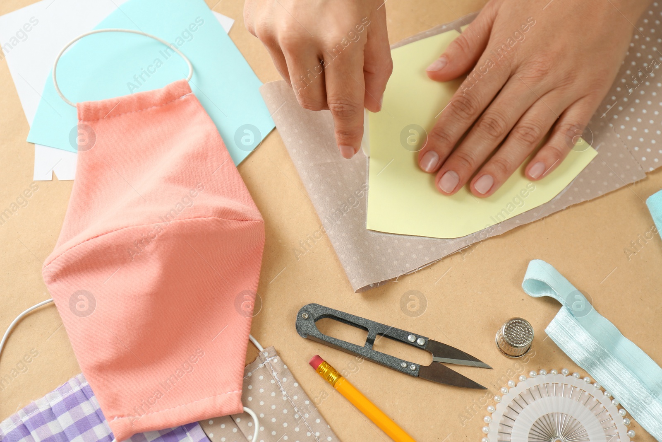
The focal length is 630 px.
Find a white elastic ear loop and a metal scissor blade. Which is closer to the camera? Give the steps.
White elastic ear loop: at (112, 30), depth ≈ 37.6 cm
Metal scissor blade: at (446, 376), depth ≈ 30.6 cm
Depths: 30.6 < 37.6
Closer to the camera: metal scissor blade
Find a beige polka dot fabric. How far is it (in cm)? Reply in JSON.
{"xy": [419, 251], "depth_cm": 32.8}
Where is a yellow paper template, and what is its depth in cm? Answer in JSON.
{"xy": [414, 185], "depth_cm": 34.0}
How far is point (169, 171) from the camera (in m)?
0.321
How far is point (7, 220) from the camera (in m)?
0.336
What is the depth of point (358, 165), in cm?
34.3
